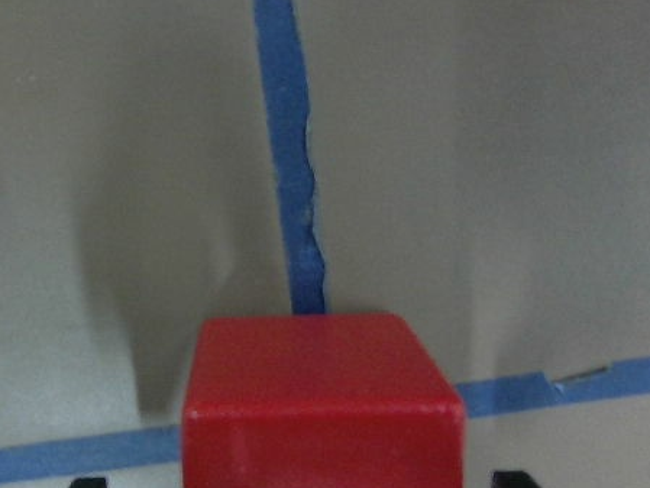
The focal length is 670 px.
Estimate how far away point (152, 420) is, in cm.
16.7
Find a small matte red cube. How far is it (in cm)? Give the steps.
Pixel: (319, 440)
Opposite edges: (181, 455), (463, 455)
Size in the image = 463 - 181 = 282 px
Actual size ≈ 4.8 cm
Depth = focal length * actual size / size in the image = 670 * 4.8 / 282 = 11.4 cm
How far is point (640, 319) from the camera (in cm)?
16.2
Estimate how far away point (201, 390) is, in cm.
12.3
